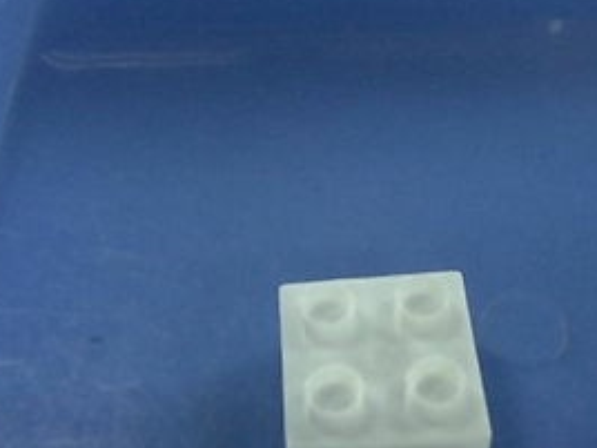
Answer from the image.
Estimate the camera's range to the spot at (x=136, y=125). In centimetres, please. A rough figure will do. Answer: I'd say 23 centimetres.
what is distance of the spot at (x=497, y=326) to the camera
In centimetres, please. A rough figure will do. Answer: Close to 19 centimetres.
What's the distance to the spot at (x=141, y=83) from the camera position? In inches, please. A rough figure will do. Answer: Close to 9 inches.
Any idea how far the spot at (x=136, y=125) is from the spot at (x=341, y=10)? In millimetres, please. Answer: ~60 millimetres
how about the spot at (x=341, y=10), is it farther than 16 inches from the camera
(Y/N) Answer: N.
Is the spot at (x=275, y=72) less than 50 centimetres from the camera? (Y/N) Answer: Y.
